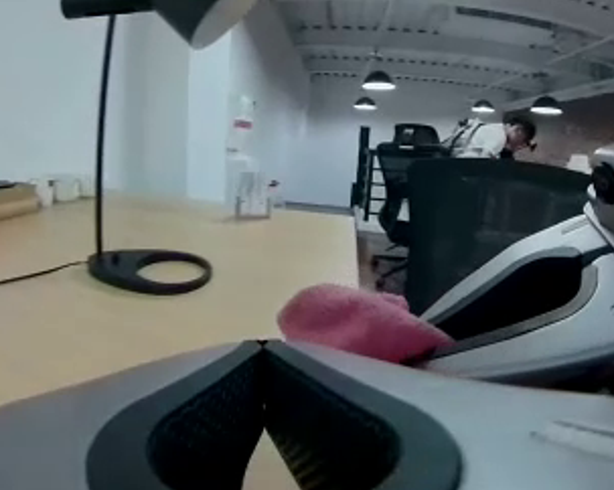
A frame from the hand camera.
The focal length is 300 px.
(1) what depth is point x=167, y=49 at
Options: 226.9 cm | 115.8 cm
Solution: 115.8 cm
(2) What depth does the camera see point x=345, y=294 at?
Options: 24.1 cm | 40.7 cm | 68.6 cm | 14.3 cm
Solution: 14.3 cm
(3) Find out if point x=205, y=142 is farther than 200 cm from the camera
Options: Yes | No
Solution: No
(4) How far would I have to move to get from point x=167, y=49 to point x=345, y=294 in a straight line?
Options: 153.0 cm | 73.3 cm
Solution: 153.0 cm
